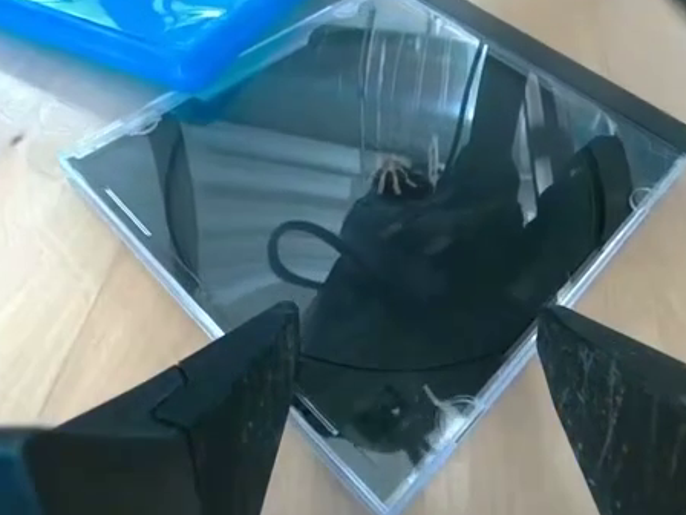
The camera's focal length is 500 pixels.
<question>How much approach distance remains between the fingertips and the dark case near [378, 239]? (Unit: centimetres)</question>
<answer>5.9 centimetres along the approach axis.</answer>
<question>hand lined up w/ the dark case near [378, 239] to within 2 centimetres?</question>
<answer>Yes.</answer>
